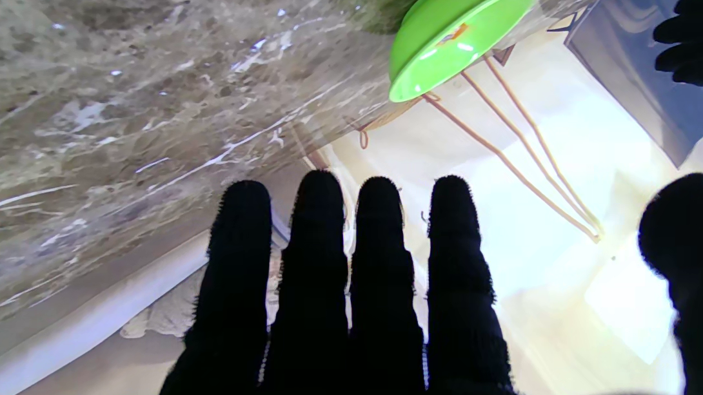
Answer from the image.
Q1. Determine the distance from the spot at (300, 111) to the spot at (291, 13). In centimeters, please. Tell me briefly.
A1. Taking depth into account, the spot at (300, 111) and the spot at (291, 13) are 15.4 cm apart.

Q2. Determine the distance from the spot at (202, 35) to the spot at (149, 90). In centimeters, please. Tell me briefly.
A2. Taking depth into account, the spot at (202, 35) and the spot at (149, 90) are 4.7 cm apart.

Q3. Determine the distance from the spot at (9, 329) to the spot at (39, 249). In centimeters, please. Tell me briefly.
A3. Taking depth into account, the spot at (9, 329) and the spot at (39, 249) are 17.7 cm apart.

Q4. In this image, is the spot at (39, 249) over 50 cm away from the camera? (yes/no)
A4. no

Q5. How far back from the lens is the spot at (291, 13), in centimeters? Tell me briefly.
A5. The spot at (291, 13) has a depth from the camera of 21.7 cm.

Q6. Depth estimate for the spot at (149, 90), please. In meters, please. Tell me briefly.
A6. Measured from the camera, the spot at (149, 90) is 0.208 m away.

